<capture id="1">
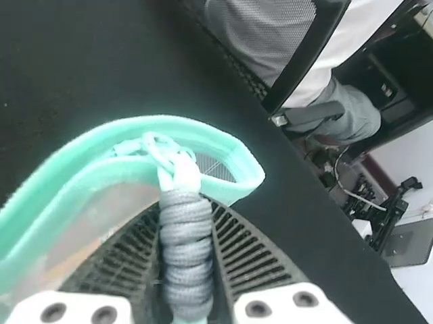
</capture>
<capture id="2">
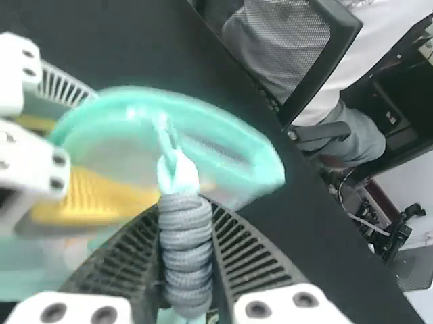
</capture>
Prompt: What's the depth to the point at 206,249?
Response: 4.1 inches

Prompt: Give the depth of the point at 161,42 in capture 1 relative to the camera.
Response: 18.3 inches

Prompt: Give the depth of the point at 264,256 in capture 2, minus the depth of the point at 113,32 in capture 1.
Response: -13.3 inches

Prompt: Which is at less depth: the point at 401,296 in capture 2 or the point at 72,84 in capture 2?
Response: The point at 72,84 in capture 2

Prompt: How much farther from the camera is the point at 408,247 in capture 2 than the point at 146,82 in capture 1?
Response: 33.8 inches

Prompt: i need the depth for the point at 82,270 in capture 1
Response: 3.3 inches

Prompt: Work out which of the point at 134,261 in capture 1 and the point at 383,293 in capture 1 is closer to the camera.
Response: The point at 134,261 in capture 1

